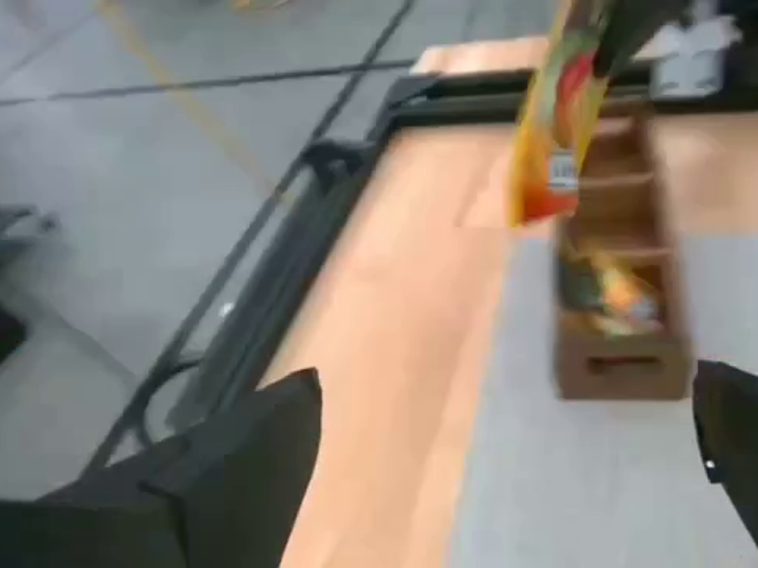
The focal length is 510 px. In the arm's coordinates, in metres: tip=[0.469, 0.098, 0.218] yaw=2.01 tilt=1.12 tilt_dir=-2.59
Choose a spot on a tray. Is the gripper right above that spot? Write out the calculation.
Tray: pixel (621, 371)
Going straight down, the gripper lands: below the picture
Error right in the picture ≈ 0.048 m
Error up in the picture ≈ 0.109 m
Picture right, in the arm's axes = (cos(yaw), sin(yaw)) = (cos(2.01), sin(2.01)) = (-0.425, 0.905)
Picture up, in the arm's axes = (-sin(yaw), cos(yaw)) = (-0.905, -0.425)
Move = error right · picture right + error up · picture up = 0.048 · (-0.425, 0.905) + 0.109 · (-0.905, -0.425) = (-0.119, -0.003) m
Goal = tip + move = (0.469, 0.098) + (-0.119, -0.003) = (0.350, 0.095) m
Length of the move = √((-0.119)² + (-0.003)²) = 0.119 m
Lined up (within 0.02 m)? 0.119 ≥ 0.02, so no
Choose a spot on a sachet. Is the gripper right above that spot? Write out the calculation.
Sachet: pixel (555, 134)
Going straight down, the gripper lands: below the picture
Error right in the picture ≈ 0.022 m
Error up in the picture ≈ 0.082 m
Picture right, in the arm's axes = (cos(yaw), sin(yaw)) = (cos(2.01), sin(2.01)) = (-0.425, 0.905)
Picture up, in the arm's axes = (-sin(yaw), cos(yaw)) = (-0.905, -0.425)
Move = error right · picture right + error up · picture up = 0.022 · (-0.425, 0.905) + 0.082 · (-0.905, -0.425) = (-0.084, -0.015) m
Goal = tip + move = (0.469, 0.098) + (-0.084, -0.015) = (0.385, 0.083) m
Length of the move = √((-0.084)² + (-0.015)²) = 0.085 m
Lined up (within 0.02 m)? 0.085 ≥ 0.02, so no
